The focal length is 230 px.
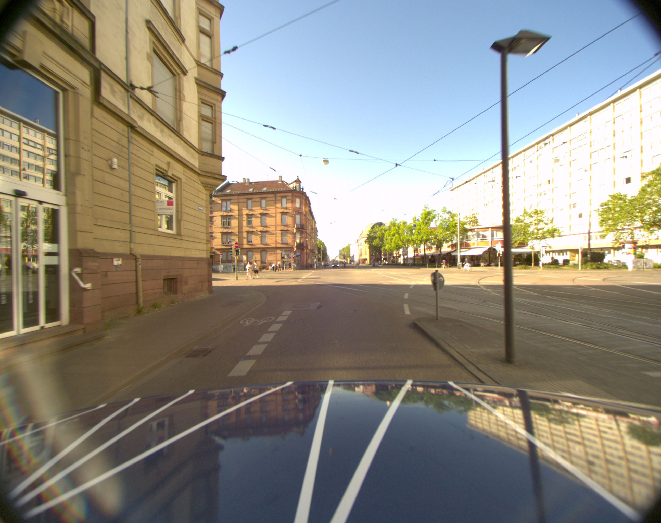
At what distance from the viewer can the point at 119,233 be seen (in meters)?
6.21

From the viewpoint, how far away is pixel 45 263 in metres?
4.96

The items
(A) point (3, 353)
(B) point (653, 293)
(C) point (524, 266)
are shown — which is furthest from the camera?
(C) point (524, 266)

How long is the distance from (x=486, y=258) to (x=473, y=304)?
44.9 m

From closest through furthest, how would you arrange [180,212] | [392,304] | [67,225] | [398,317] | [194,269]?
[67,225]
[398,317]
[180,212]
[194,269]
[392,304]

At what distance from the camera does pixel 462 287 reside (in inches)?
705

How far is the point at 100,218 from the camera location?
225 inches

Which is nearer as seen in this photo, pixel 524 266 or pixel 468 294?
pixel 468 294

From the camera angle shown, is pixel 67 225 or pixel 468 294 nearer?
pixel 67 225

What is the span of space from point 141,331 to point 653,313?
52.0 feet

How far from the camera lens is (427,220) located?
58202 mm

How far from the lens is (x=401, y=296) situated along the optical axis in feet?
44.7

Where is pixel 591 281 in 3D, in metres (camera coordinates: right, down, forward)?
(24.13, 1.56, 21.54)

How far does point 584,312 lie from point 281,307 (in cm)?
1091

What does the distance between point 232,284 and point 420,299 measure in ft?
45.1

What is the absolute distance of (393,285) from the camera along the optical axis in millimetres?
21272

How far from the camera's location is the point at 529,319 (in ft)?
24.8

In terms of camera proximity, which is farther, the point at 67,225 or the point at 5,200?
the point at 67,225

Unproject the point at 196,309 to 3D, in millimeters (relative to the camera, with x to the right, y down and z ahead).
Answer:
(-4918, 1642, 8414)

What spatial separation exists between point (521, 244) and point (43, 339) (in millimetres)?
49744

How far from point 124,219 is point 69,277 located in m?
2.72

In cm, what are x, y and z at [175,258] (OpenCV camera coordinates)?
(-583, -20, 864)

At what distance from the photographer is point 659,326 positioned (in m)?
6.36
